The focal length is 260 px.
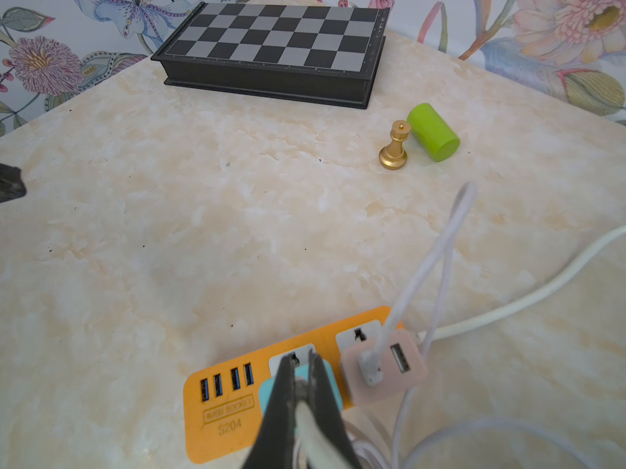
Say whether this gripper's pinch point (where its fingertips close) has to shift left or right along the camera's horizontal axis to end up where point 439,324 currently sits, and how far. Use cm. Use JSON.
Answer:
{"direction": "right", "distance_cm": 10.5}

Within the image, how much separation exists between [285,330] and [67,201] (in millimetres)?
306

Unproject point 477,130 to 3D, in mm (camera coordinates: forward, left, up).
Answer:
(304, -186, 110)

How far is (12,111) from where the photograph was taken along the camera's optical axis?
0.398 m

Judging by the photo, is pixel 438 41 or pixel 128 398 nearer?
pixel 128 398

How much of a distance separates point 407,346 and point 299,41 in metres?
0.370

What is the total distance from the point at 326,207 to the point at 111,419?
244 mm

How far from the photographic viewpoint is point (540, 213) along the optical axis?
255 mm

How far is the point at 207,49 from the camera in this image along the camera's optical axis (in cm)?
35.9

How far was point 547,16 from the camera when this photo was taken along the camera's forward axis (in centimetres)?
30.6

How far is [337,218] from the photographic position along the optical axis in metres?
0.265

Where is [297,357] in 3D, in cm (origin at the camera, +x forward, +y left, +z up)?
(18.4, 1.2, -7.9)

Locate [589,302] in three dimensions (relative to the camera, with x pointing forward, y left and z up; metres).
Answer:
(0.219, -0.215, -0.049)

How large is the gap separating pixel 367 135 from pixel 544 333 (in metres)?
0.235

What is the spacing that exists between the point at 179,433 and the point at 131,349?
0.258 feet

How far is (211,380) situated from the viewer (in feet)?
0.585

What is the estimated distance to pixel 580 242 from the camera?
241 millimetres

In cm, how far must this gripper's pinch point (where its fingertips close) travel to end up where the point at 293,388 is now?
1.5

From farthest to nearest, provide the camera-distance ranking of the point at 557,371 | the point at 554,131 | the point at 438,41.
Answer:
the point at 438,41
the point at 554,131
the point at 557,371

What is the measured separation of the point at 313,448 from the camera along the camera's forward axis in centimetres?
6.4

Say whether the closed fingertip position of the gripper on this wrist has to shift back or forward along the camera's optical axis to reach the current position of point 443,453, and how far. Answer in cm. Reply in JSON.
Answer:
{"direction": "forward", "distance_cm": 8.6}

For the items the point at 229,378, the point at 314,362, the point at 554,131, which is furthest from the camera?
the point at 554,131

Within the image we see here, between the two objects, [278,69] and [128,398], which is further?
[278,69]

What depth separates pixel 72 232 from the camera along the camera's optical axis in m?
0.279

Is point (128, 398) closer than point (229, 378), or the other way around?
point (229, 378)

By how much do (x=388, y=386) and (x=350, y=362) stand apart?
2.0cm

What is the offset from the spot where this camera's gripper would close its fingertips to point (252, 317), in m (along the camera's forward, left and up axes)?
(0.130, 0.048, -0.019)
